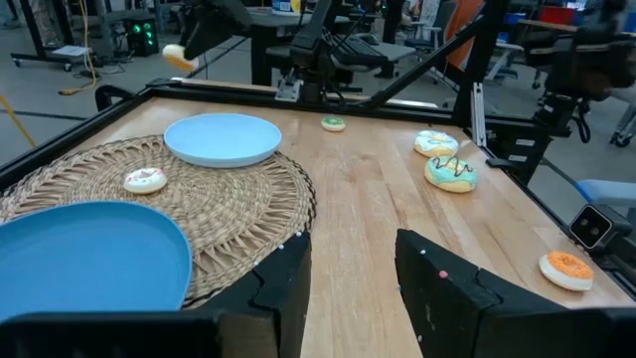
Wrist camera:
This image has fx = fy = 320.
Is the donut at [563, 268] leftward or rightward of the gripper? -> Right, no doubt.
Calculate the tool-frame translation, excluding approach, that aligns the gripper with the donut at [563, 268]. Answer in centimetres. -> Go 24.9 cm right and 14.7 cm down.
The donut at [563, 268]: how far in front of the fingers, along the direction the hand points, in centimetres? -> The donut at [563, 268] is 19.2 cm ahead.
